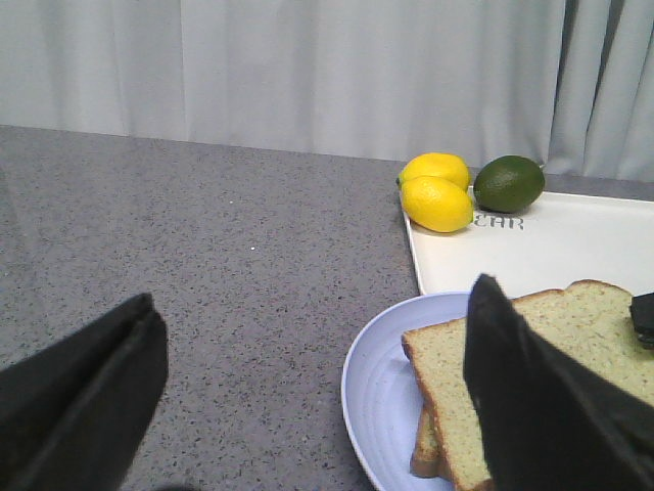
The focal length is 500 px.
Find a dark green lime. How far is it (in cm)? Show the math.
Location: (509, 183)
Endpoints: (509, 155), (509, 213)
Span in pixels = 213 − 155 = 58 px
Real span ≈ 6.7 cm
Distance = focal length × real span / span in pixels = 500 × 6.7 / 58 = 57.8 cm
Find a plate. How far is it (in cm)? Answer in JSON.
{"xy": [378, 388], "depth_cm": 33.9}
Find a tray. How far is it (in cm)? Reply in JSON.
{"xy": [531, 250], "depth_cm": 53.3}
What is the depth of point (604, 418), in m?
0.069
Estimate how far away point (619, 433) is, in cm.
6.7
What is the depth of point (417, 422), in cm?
31.9
